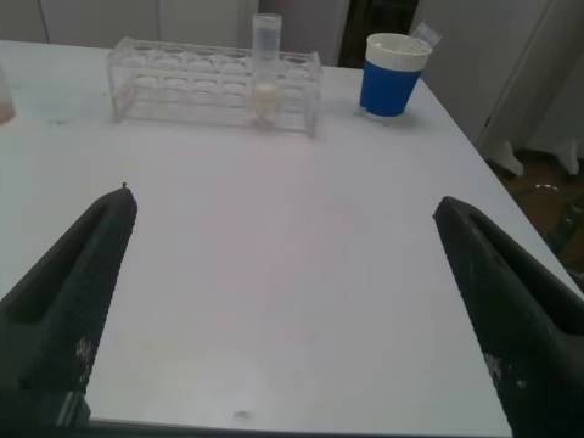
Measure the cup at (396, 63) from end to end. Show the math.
Actual size ≈ 9.9 cm
Edges: (389, 115), (401, 35)
Apparent size = √((401 − 389)² + (115 − 35)²) = 81 px
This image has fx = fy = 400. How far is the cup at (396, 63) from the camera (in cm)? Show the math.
Depth = focal length × actual size / apparent size = 400 × 9.9 / 81 = 48.9 cm
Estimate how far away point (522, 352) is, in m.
0.075
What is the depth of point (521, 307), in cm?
7.6
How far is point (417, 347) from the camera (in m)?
0.263
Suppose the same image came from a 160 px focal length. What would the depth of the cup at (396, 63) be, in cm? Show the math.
Depth = focal length × actual size / apparent size = 160 × 9.9 / 81 = 19.6 cm
